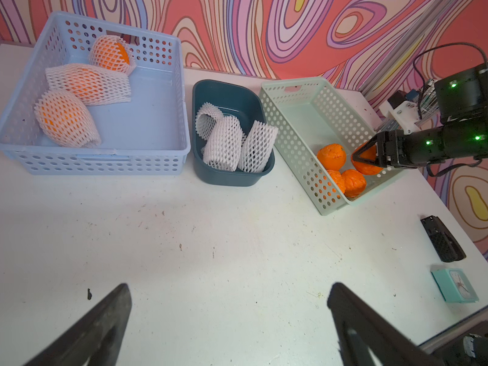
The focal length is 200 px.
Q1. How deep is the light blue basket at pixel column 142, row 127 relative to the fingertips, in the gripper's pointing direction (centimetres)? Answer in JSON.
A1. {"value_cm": 37}

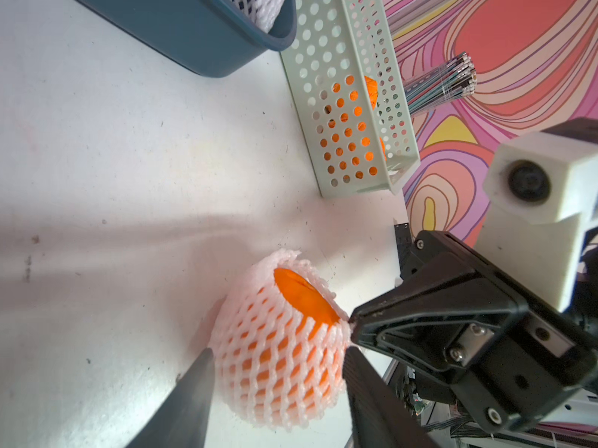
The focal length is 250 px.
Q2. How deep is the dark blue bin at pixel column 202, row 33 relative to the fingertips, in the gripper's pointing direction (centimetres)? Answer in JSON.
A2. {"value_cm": 11}

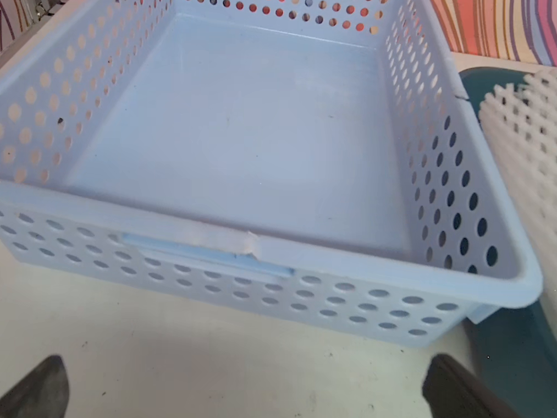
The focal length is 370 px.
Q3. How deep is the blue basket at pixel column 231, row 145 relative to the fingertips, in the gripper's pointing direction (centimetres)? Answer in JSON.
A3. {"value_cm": 20}

